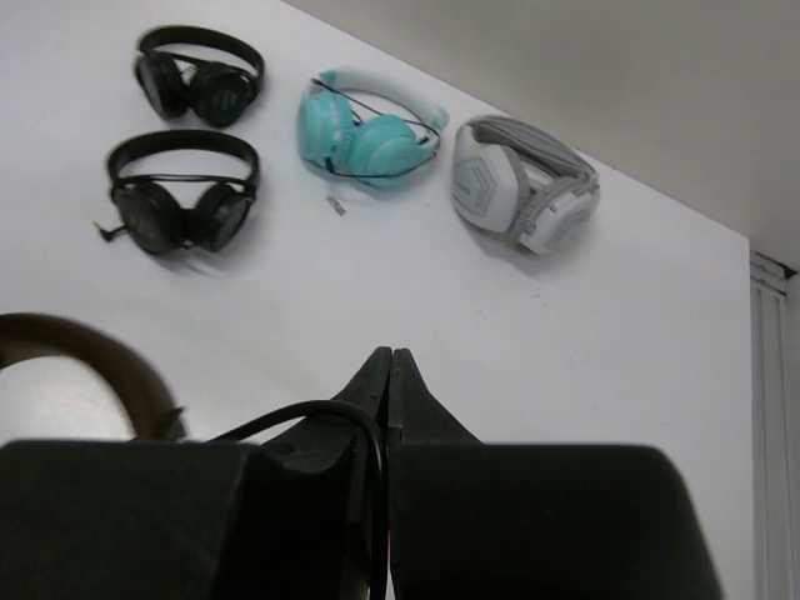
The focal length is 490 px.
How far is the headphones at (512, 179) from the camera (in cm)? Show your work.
Actual span ≈ 17.3 cm
Endpoints: (455, 153), (590, 215)
Span in pixels = √((590 - 455)² + (215 - 153)²) = 149 px
Depth = focal length × actual span / span in pixels = 490 × 17.3 / 149 = 56.9 cm
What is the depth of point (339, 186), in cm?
58.7
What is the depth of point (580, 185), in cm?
55.4
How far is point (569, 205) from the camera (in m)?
0.533
